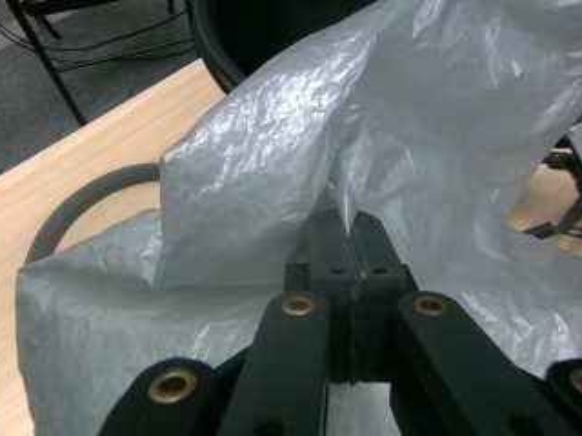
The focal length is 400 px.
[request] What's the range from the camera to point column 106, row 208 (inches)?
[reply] 18.5 in
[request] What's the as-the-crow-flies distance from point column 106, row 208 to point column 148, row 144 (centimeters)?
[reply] 9.9 cm
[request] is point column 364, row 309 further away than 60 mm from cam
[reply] yes
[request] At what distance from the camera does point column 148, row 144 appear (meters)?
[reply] 0.513 m
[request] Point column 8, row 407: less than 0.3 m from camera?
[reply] no
